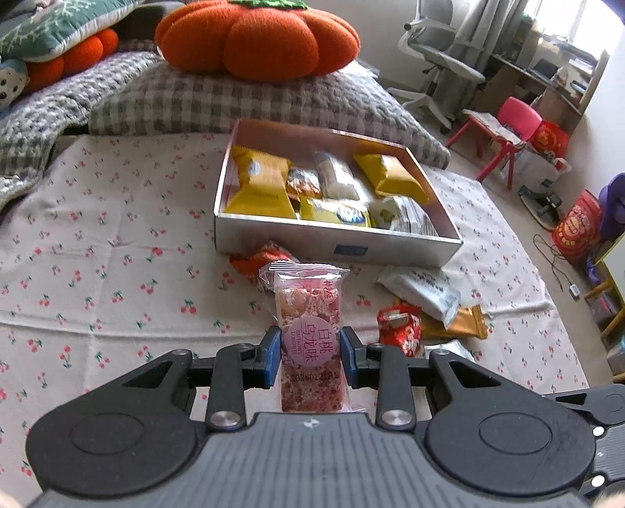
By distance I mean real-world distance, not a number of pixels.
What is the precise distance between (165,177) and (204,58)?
201mm

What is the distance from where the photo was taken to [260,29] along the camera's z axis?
304 mm

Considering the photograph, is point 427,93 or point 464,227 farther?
point 427,93

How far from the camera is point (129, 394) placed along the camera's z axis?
6.1cm

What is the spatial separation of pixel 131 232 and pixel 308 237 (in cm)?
18.3

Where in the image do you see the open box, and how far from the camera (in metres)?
[335, 244], 0.267 metres

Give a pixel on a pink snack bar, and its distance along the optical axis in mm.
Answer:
(310, 312), 148 mm

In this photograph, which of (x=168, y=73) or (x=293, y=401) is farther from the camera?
(x=168, y=73)

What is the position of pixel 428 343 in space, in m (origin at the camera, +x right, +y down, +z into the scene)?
(0.111, 0.073, 0.249)

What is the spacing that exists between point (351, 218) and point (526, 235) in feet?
4.295

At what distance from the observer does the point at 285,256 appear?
23.9cm

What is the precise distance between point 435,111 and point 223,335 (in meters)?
1.994

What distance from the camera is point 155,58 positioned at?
21.16 inches

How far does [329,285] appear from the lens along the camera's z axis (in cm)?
15.6

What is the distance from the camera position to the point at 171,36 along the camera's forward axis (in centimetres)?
30.4

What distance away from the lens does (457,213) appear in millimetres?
410

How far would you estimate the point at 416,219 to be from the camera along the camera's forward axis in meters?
0.303

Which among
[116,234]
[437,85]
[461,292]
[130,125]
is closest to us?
[116,234]

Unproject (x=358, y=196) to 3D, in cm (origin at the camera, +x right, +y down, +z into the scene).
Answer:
(5.8, -8.2, 33.6)
